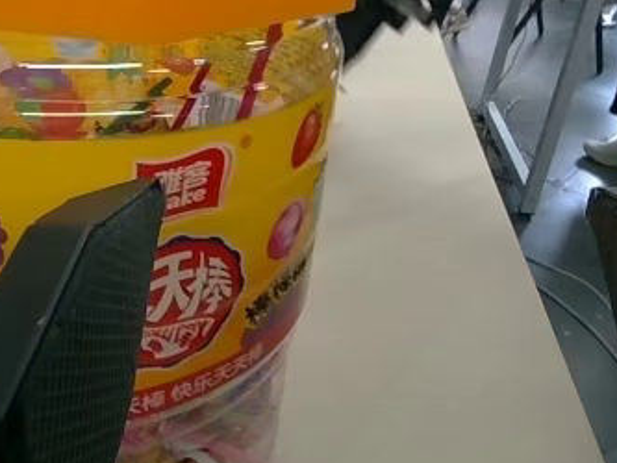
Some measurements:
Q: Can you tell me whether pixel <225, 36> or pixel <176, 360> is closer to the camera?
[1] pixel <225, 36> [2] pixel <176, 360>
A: [1]
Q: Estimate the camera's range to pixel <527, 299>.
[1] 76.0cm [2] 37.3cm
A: [2]
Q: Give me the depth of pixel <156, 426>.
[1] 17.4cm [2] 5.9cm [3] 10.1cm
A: [1]
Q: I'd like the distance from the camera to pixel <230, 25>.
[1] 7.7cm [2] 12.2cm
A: [2]
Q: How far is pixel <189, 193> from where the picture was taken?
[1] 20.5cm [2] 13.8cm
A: [2]
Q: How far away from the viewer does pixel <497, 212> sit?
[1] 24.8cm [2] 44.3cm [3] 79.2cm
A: [2]
